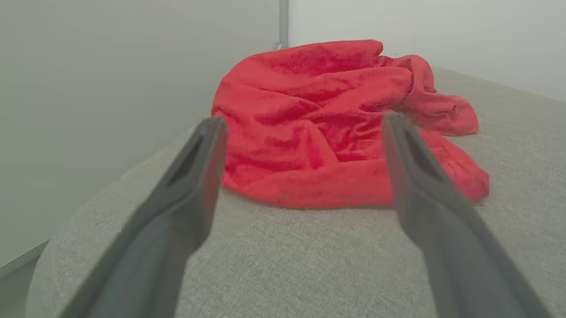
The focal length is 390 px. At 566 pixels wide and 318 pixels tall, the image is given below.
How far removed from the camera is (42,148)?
1.954 feet

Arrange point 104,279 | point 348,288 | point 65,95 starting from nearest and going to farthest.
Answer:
1. point 104,279
2. point 348,288
3. point 65,95

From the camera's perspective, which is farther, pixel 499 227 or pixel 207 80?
pixel 207 80

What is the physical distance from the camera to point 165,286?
0.245 ft

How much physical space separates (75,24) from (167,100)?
209 mm

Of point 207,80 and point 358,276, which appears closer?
point 358,276

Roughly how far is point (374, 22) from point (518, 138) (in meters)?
0.488

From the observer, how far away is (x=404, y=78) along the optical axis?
368mm

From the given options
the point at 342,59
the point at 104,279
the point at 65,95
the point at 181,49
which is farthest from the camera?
the point at 181,49

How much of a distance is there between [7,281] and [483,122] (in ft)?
2.294

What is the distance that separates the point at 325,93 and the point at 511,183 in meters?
0.186

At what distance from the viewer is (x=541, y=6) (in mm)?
573

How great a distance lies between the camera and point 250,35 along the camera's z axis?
83.2cm

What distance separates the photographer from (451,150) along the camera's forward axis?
323 millimetres

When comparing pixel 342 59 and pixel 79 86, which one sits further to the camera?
pixel 79 86

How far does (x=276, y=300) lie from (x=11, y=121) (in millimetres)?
477

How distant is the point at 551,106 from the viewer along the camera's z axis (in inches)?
17.05

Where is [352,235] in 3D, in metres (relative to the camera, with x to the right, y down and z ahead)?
(0.050, 0.055, 0.290)

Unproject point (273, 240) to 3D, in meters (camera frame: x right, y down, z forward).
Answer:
(-0.006, 0.057, 0.293)

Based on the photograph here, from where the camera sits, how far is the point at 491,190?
1.023 ft

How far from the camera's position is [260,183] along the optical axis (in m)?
0.317

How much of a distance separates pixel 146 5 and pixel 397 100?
0.461 meters

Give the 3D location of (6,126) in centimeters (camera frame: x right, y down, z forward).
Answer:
(-36.3, -4.4, 54.5)
